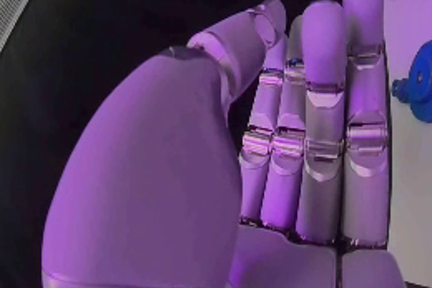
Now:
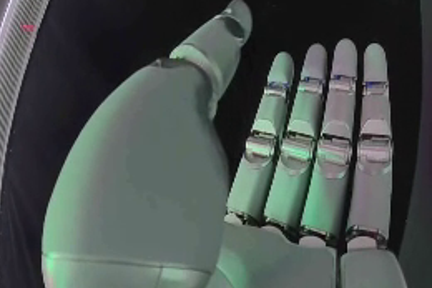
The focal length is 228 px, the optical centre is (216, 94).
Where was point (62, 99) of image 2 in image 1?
[15, 132]
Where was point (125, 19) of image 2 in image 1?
[85, 60]
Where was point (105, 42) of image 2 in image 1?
[63, 80]
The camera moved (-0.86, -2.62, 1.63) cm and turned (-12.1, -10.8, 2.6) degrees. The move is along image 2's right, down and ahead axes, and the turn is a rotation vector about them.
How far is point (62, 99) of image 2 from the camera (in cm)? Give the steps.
Same point in image 1: (15, 132)
Lens distortion: too large to triangulate
Depth ≈ 84.1 cm
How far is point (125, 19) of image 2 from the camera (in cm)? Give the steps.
Same point in image 1: (85, 60)
Lens distortion: too large to triangulate
Depth ≈ 81.2 cm
